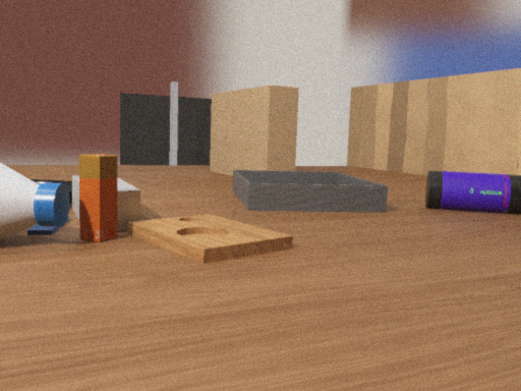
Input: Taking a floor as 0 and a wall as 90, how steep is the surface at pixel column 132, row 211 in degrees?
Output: 90
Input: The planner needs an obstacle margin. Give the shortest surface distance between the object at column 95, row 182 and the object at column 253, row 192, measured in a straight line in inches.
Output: 7.1
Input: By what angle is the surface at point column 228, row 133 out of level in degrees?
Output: 90
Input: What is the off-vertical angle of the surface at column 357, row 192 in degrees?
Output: 0
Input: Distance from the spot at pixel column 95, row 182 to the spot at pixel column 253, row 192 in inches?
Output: 8.1
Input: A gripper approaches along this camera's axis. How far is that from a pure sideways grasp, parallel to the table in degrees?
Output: 7
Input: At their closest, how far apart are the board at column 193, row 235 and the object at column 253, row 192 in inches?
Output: 3.6
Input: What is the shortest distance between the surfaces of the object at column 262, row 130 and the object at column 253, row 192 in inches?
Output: 3.6
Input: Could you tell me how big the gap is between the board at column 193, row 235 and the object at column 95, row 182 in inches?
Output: 0.5
